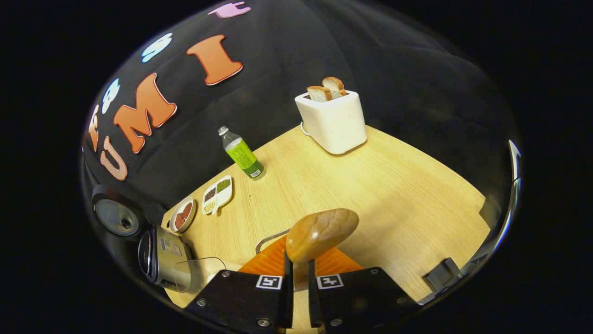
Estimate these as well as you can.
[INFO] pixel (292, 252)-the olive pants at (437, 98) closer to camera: No olive pants in view
[INFO] viewer distance to the toaster: 12.1 inches
[INFO] the table at (394, 194) depth estimate: 9.5 inches
